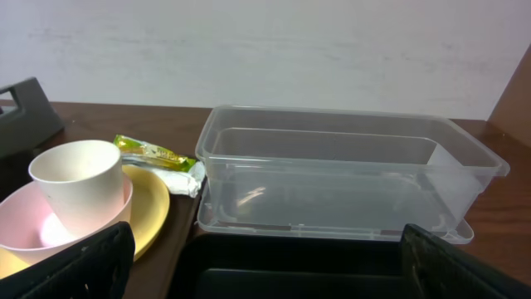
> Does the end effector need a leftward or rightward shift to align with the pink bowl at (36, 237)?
Left
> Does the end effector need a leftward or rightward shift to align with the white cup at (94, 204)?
Left
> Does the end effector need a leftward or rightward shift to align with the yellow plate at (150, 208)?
Left
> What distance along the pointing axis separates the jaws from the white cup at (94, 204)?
133 mm
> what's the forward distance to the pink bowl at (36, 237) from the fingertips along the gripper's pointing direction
139 mm
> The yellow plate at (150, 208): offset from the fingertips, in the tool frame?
Left: 132 mm; down: 123 mm; forward: 183 mm
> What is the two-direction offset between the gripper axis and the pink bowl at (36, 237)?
Left: 235 mm; down: 126 mm
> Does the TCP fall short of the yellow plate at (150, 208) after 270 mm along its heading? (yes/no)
No
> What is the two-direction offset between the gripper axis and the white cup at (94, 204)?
Left: 158 mm; down: 81 mm
